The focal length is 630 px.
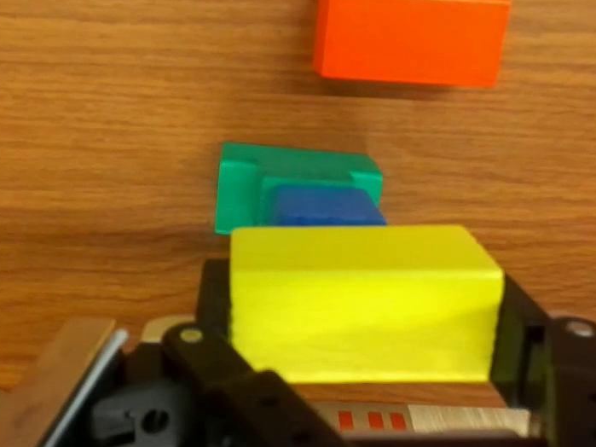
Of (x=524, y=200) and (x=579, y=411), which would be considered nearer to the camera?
(x=579, y=411)

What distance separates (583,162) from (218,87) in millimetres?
150

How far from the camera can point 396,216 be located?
26.5 cm

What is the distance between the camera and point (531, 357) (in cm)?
13.4

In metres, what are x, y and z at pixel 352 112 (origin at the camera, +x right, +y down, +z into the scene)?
(0.021, -0.044, 0.248)

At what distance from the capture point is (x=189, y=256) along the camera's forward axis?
262 mm

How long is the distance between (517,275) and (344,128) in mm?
101

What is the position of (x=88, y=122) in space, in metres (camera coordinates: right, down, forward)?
(-0.083, -0.040, 0.240)

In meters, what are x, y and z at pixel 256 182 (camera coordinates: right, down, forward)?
(-0.015, -0.014, 0.217)

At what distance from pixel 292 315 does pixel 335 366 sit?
0.68 inches

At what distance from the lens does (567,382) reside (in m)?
0.10

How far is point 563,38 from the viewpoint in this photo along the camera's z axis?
0.24 m

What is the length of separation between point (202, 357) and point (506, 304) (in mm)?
72

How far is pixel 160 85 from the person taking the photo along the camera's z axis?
23.8cm

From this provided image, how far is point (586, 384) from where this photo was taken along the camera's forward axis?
0.339 feet

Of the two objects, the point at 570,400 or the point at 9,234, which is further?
the point at 9,234

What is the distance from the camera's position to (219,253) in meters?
0.26

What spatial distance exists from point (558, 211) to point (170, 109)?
0.17 meters

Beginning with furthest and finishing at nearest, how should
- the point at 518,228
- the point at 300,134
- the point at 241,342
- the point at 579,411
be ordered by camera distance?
the point at 518,228
the point at 300,134
the point at 241,342
the point at 579,411

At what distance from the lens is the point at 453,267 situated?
0.474 ft

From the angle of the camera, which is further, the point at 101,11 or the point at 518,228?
the point at 518,228

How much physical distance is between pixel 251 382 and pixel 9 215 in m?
0.19

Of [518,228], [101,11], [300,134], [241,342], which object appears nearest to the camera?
[241,342]
